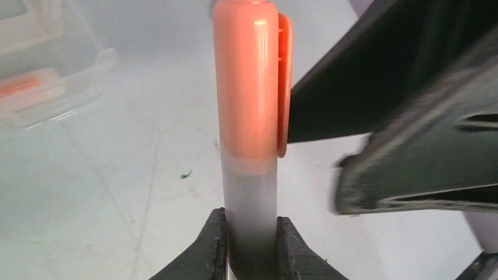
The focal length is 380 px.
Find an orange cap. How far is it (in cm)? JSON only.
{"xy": [251, 28], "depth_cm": 8.9}
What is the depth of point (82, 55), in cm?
34.0
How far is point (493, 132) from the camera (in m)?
0.097
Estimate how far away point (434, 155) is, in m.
0.095
